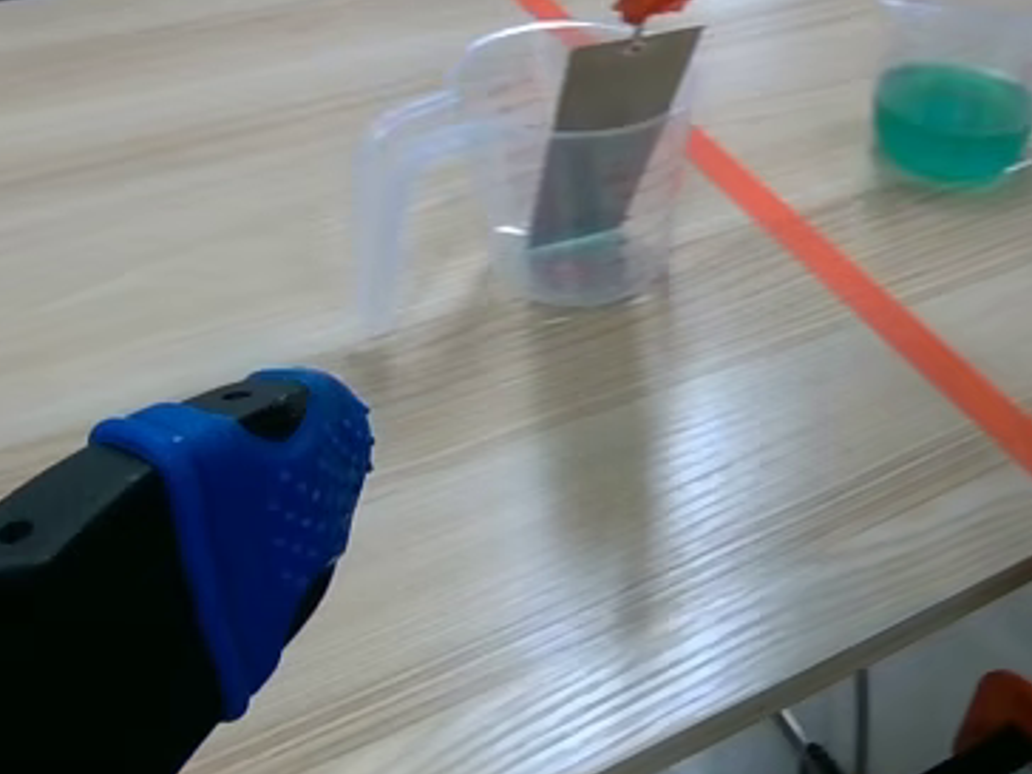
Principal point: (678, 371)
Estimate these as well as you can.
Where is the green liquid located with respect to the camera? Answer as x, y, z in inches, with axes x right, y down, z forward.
(4.9, -4.4, 19.8)
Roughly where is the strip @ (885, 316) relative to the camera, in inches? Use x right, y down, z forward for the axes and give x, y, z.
(3.3, -0.9, 17.6)
